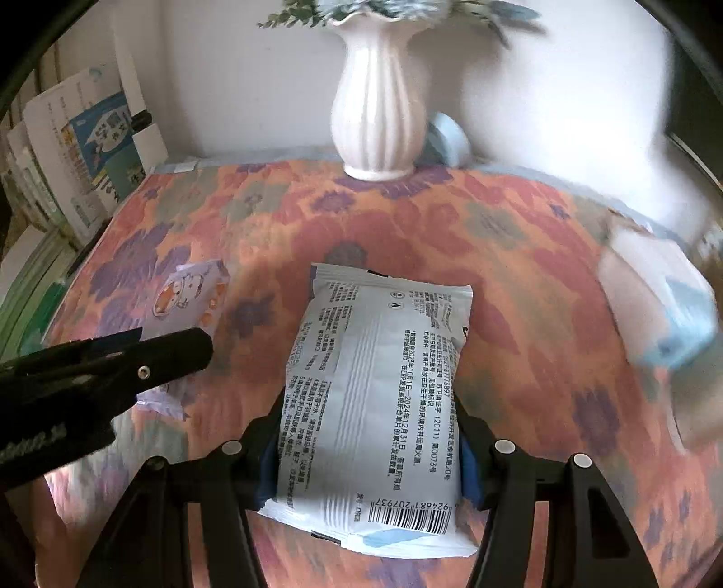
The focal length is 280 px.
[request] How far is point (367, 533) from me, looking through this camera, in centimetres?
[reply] Roughly 6.5 centimetres from the viewpoint.
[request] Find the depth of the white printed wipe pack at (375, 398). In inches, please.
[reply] 3.5 inches, roughly.
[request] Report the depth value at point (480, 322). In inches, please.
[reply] Maybe 5.7 inches.
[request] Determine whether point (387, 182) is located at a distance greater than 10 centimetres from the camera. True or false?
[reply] true
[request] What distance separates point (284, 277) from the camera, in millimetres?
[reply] 171 millimetres or so.
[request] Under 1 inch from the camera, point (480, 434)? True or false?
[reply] false
